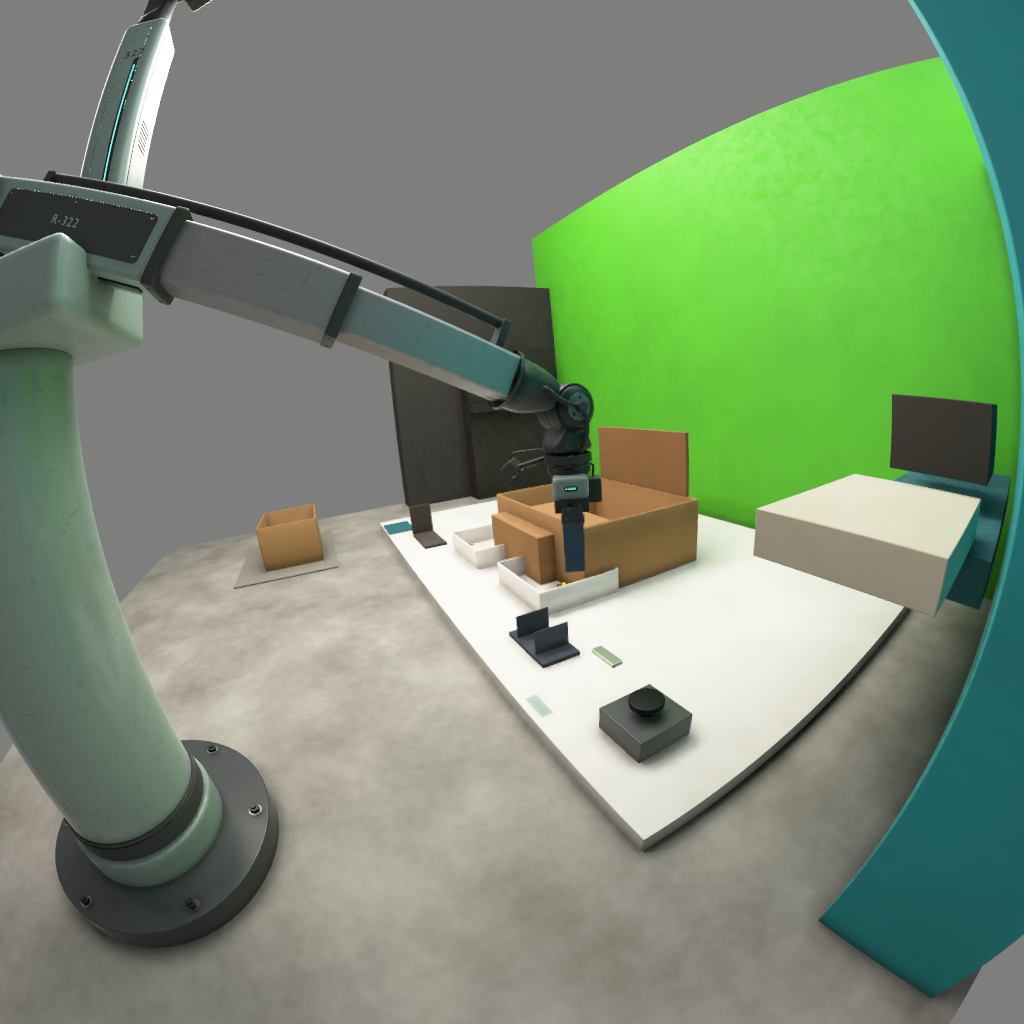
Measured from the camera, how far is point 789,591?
1134mm

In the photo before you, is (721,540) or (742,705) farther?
(721,540)

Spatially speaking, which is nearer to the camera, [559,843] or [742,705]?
[559,843]

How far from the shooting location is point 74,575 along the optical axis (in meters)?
0.35

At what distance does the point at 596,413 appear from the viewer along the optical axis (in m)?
2.73

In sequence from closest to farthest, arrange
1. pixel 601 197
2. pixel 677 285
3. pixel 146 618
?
pixel 146 618 → pixel 677 285 → pixel 601 197

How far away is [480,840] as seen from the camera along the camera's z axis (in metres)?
0.55

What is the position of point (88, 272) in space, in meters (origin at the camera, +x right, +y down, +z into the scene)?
(-0.455, -0.257, 0.272)

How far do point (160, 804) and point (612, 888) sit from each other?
2.115 feet

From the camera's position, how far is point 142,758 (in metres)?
0.39

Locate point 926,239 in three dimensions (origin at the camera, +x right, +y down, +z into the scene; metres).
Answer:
(1.336, -0.878, 0.788)

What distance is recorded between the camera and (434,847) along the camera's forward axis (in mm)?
539

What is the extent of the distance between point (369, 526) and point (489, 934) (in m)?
2.23

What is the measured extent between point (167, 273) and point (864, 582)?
2.591 feet

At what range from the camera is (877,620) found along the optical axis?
0.88m

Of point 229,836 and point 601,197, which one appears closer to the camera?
point 229,836

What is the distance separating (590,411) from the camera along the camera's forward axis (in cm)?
60.8

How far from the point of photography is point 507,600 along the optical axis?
131.4 centimetres

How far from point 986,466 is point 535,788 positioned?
3.143ft

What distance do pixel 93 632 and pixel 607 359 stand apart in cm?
262.7

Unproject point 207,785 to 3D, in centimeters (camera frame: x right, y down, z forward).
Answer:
(-50.1, 45.0, 51.4)

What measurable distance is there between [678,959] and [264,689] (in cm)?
104.9

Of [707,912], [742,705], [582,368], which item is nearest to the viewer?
[707,912]
